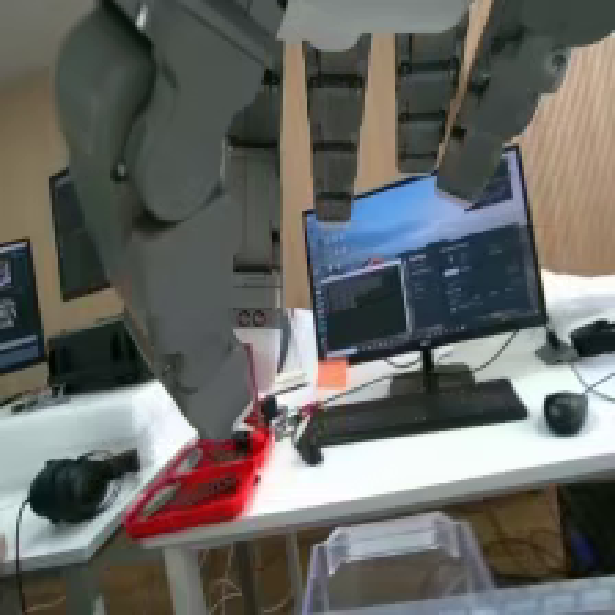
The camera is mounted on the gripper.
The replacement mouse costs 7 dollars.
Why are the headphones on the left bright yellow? They're black, not yellow.
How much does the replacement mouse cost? The replacement mouse costs 7 dollars.
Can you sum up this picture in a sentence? A grey robotic hand reaches in from above over an office workspace with white desks, computer screens and an open red case of tools.
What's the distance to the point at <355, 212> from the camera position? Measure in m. 0.989 m.
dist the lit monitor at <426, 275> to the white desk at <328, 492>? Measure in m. 0.500 m.
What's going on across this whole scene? It looks like an office or lab where a grey mechanical hand hangs down in front of white desks. A monitor, a dark keyboard and a mouse sit on the right-hand desk near an open red case, while headphones rest on the left. Behind everything are wood-toned walls, and a clear plastic object stands in the foreground.
